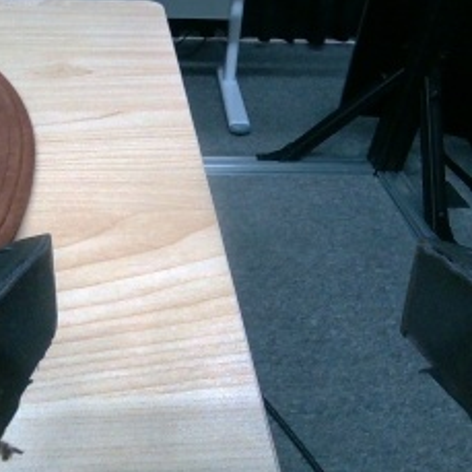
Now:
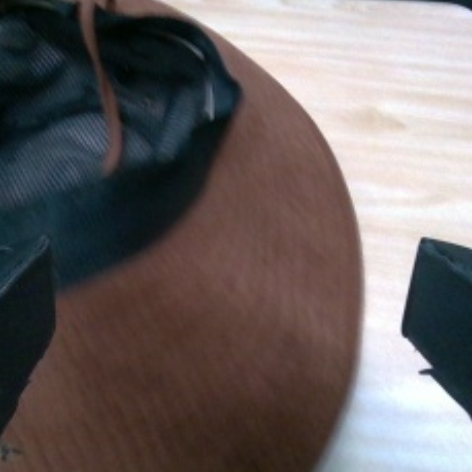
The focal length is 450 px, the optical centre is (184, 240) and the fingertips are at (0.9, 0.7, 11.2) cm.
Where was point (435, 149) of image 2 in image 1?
[117, 83]
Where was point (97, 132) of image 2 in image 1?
out of view
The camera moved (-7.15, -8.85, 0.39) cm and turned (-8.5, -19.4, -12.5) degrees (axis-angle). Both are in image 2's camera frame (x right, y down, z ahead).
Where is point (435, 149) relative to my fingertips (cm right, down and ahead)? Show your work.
Match in image 1: (117, 83)
Lens distortion: small
With the camera's turn undone = (117, 83) rotated by (8.5, 19.4, 12.5) degrees = (318, 4)
Parallax in y = 4 - 149 = -145 px
Pixels from centre = 4 - 240 = -236 px
Depth = (focal length · move down - pixels from centre · move ahead) / parallax = (450 · (-8.85) - (-236) · 0.39) / (-145) = (-3982.5 - (-92.04)) / (-145) = -3890.46 / (-145) = 26.8 cm
Right of the camera ≈ 15.1 cm
Down from the camera ≈ -5.5 cm
Offset = (right, down, depth) - fingertips = (15.1, -5.5, 26.8) - (0.9, 0.7, 11.2) = (14.2, -6.2, 15.6) cm
Between the fingers? no
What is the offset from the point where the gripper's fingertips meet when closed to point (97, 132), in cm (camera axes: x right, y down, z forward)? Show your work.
Match in image 1: out of view, so can't triangulate
Depth by eye ≈ 27.3 cm
Right of the camera = (x - centre x) · depth / focal length = (97 - 184) · 27.3 / 450 = -5.3 cm
Down from the camera = (y - centre y) · depth / focal length = (132 - 240) · 27.3 / 450 = -6.6 cm
Offset = (right, down, depth) - fingertips = (-5.3, -6.6, 27.3) - (0.9, 0.7, 11.2) = (-6.2, -7.3, 16.1) cm
Between the fingers? no
